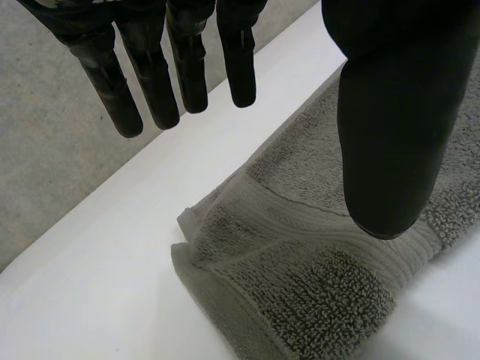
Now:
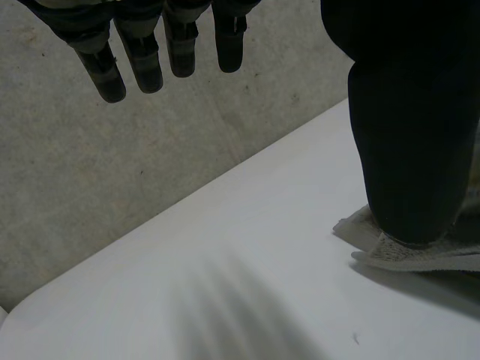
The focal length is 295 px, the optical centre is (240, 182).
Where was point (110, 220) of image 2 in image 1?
[79, 173]
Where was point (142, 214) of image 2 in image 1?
[112, 162]
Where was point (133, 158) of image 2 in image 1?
[88, 103]
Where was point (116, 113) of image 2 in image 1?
[56, 53]
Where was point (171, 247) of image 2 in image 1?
[146, 184]
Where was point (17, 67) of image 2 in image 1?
out of view
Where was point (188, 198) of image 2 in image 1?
[158, 138]
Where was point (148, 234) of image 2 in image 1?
[121, 180]
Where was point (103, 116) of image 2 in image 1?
[41, 58]
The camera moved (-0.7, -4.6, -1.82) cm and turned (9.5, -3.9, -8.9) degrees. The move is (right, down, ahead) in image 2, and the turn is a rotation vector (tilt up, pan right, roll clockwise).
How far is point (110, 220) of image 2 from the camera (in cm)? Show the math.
Same point in image 1: (79, 173)
Lens distortion: small
Without the rotation = (79, 173) rotated by (-9.5, 3.9, 8.9) degrees = (103, 199)
Parallax in y = 199 - 220 = -21 px
Pixels from centre = 199 - 182 = 17 px
Depth = (focal length · move down - pixels from centre · move ahead) / parallax = (295 · (-4.6) - 17 · (-1.82)) / (-21) = (-1357 - (-30.94)) / (-21) = -1326.06 / (-21) = 63.1 cm
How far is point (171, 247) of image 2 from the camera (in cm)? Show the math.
Same point in image 1: (146, 184)
Lens distortion: small
Without the rotation = (146, 184) rotated by (-9.5, 3.9, 8.9) degrees = (164, 220)
Parallax in y = 220 - 247 = -27 px
Pixels from centre = 220 - 182 = 38 px
Depth = (focal length · move down - pixels from centre · move ahead) / parallax = (295 · (-4.6) - 38 · (-1.82)) / (-27) = (-1357 - (-69.16)) / (-27) = -1287.84 / (-27) = 47.7 cm
